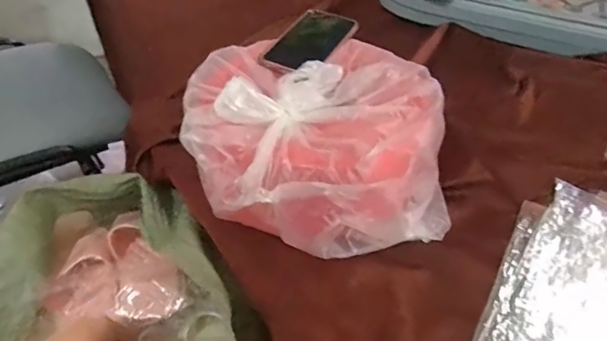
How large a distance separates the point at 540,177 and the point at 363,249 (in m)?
0.273

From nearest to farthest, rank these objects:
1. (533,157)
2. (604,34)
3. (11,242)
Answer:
1. (11,242)
2. (533,157)
3. (604,34)

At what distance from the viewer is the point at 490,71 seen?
0.798 meters

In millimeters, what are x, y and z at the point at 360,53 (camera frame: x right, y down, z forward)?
(73, -152, 601)

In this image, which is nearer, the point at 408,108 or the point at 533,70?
the point at 408,108

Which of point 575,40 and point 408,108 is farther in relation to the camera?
point 575,40

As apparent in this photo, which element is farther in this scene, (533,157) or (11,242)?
(533,157)

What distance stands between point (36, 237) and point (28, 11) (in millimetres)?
1419

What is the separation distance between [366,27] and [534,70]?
31.5cm

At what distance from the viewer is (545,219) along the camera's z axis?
0.517m

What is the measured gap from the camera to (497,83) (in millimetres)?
774

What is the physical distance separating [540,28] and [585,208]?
1.436 feet

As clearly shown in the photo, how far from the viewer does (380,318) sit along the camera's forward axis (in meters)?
0.483

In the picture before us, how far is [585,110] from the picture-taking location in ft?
2.365

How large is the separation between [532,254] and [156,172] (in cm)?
47.9

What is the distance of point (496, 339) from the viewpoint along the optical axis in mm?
430

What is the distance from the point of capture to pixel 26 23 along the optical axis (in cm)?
169.3

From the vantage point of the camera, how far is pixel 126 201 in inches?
26.23

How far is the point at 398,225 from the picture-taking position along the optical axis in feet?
1.667

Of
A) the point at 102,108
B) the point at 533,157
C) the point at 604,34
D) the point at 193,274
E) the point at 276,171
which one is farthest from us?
the point at 102,108

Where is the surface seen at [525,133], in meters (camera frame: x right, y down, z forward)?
(0.322, -0.055, 0.678)

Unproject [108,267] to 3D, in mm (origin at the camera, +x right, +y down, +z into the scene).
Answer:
(-259, 129, 621)

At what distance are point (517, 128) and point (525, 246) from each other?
0.815ft
